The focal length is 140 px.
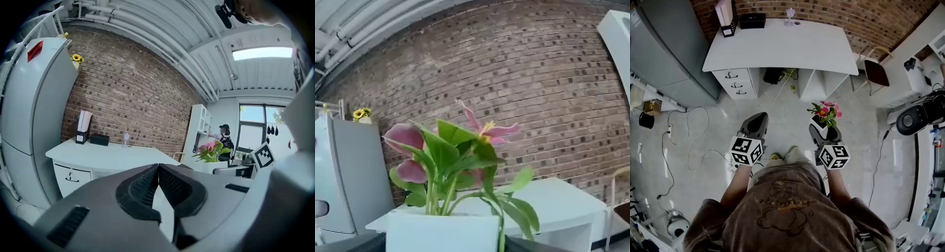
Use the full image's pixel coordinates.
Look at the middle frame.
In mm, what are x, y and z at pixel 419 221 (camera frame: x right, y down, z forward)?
(-26, 48, 59)

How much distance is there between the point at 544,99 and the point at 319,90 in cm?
309.0

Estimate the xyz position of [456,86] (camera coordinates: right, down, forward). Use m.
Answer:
(-0.131, -0.334, 1.243)

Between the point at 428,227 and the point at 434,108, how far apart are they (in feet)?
4.072

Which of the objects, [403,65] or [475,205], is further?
[403,65]

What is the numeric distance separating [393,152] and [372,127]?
1.020ft

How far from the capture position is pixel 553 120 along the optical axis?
43.02 inches

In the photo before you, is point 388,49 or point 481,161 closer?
point 481,161

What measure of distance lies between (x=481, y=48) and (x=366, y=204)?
1591 mm

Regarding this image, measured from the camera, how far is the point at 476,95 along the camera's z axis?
1.208 m

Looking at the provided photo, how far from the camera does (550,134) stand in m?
1.079

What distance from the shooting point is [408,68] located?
1.353 meters

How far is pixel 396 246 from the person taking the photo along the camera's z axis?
0.163 feet

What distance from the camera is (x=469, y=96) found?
1.213 meters

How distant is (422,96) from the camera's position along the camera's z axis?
50.32 inches

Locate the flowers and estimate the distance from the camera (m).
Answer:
(445, 153), 0.085 m

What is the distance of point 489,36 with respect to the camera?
1.279m

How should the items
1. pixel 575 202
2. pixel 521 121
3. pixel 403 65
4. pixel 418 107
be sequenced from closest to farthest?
pixel 575 202 < pixel 521 121 < pixel 418 107 < pixel 403 65
